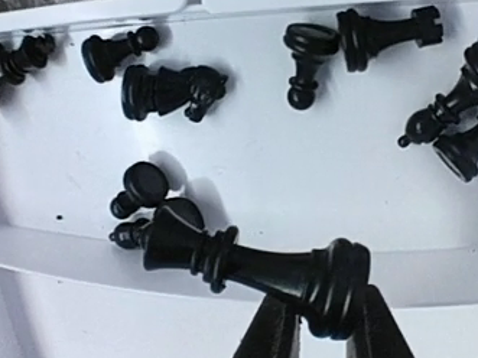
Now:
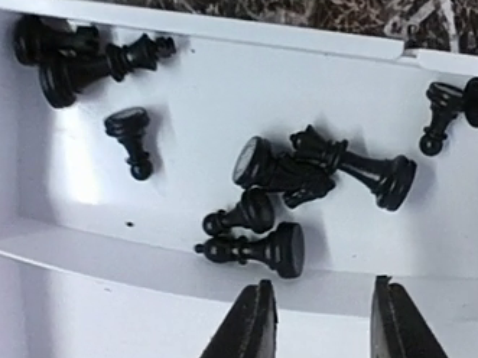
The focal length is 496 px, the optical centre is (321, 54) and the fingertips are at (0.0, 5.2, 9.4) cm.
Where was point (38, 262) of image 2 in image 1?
out of view
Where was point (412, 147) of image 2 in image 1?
[282, 104]
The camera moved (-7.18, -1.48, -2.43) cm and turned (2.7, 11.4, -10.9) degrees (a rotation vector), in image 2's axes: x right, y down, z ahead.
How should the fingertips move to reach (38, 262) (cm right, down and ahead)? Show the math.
Same point in image 1: out of view, so can't triangulate
Depth ≈ 13.1 cm
Right of the camera ≈ -9.1 cm
Down from the camera ≈ 6.6 cm
Offset = (right, down, depth) - fingertips = (-9.1, 6.6, 13.1) - (0.0, 5.2, 9.4) = (-9.1, 1.4, 3.7) cm
Between the fingers? no
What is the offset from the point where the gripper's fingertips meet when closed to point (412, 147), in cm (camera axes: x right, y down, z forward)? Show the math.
Same point in image 1: (282, 104)
Lens distortion: small
Corrected for the turn = (282, 104) rotated by (-2.7, -11.4, 10.9) degrees = (168, 112)
Shift in x = 168 - 412 = -244 px
Pixels from centre = 168 - 321 = -153 px
Depth = (focal length * move right - pixels from centre * move ahead) / shift = (496 * (-7.18) - (-153) * (-2.43)) / (-244) = (-3561.28 - 371.79) / (-244) = -3933.07 / (-244) = 16.1 cm
Right of the camera = (x - centre x) * depth / focal length = (412 - 321) * 16.1 / 496 = 3.0 cm
Down from the camera = (y - centre y) * depth / focal length = (147 - 54) * 16.1 / 496 = 3.0 cm
Offset = (right, down, depth) - fingertips = (3.0, 3.0, 16.1) - (0.0, 5.2, 9.4) = (3.0, -2.2, 6.7) cm
Between the fingers? no
